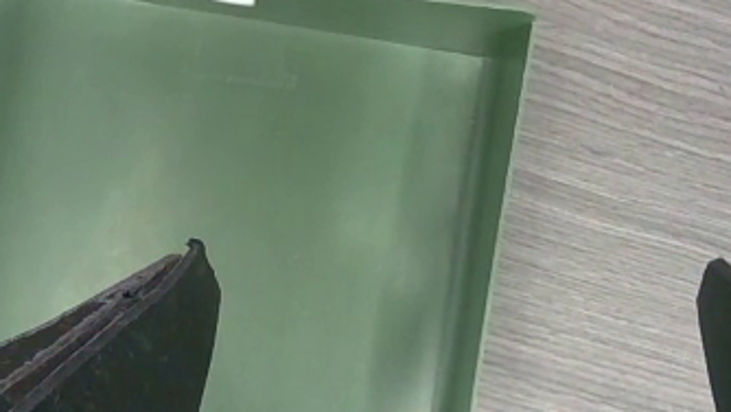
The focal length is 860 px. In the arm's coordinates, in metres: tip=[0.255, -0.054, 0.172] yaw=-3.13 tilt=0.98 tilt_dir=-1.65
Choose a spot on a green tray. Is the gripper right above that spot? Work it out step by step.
Green tray: pixel (68, 115)
Going straight down, the gripper lands at: (404, 272)
Offset right in the image: about -0.114 m
Offset up in the image: about 0.053 m
Image right, in the arm's axes = (cos(yaw), sin(yaw)) = (cos(-3.13), sin(-3.13)) = (-1.000, -0.012)
Image up, in the arm's axes = (-sin(yaw), cos(yaw)) = (0.012, -1.000)
Move = offset right * image right + offset up * image up = -0.114 * (-1.000, -0.012) + 0.053 * (0.012, -1.000) = (0.115, -0.052) m
New position = tip + move = (0.255, -0.054) + (0.115, -0.052) = (0.370, -0.106) m
Length of the move = sqrt(0.115^2 + (-0.052)^2) = 0.126 m
Lined up (within 0.02 m)? 0.126 >= 0.02, so no
